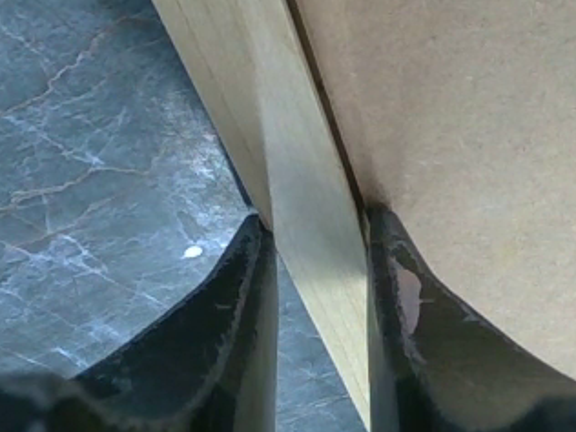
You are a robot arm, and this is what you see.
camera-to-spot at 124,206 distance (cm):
14.9
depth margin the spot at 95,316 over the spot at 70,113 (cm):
4.6
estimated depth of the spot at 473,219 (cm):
15.7
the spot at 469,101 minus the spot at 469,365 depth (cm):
5.0
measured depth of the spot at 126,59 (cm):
12.1
